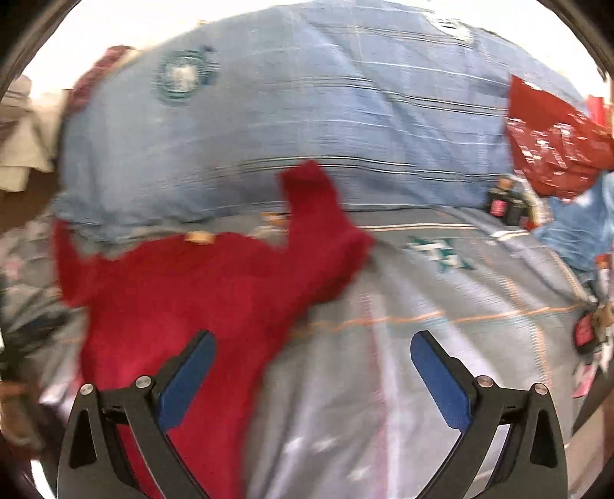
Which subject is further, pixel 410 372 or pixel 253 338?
pixel 253 338

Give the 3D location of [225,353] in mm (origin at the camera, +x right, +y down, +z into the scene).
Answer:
(-93, 98, 228)

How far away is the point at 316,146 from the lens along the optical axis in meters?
0.392

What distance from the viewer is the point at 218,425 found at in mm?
175

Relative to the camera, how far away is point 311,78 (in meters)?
0.332

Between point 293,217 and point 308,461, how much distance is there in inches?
14.03

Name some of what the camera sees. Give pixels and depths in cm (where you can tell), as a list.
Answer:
- sweater (200, 291): 29.7 cm
- red plastic bag (556, 141)

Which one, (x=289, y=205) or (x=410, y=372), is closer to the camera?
(x=410, y=372)

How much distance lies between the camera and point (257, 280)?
0.946ft

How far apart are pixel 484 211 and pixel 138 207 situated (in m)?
0.785

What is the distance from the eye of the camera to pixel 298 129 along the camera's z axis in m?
0.380

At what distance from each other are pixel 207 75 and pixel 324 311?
482 millimetres

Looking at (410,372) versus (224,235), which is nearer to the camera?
(410,372)

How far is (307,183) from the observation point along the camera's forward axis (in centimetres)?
41.6

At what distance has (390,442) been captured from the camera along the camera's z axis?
159 mm

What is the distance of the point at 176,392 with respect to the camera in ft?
0.215

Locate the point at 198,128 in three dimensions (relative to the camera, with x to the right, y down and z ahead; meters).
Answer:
(-0.225, -0.266, 0.377)

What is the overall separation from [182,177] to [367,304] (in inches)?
16.88
